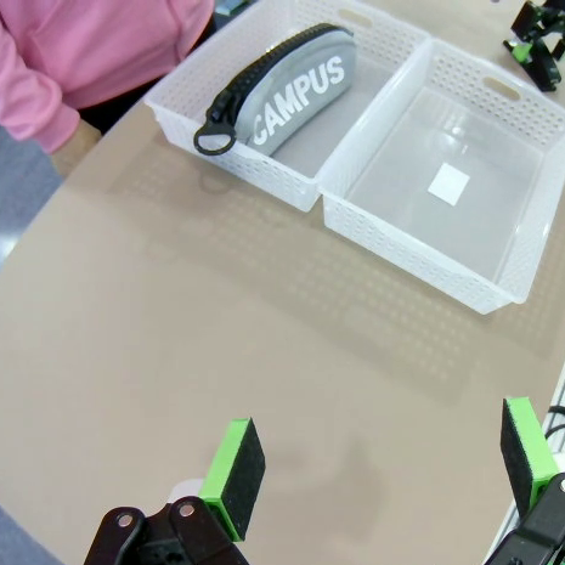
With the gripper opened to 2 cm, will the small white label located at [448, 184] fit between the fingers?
Nope.

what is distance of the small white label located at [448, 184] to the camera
Estimated at 48.9 cm.

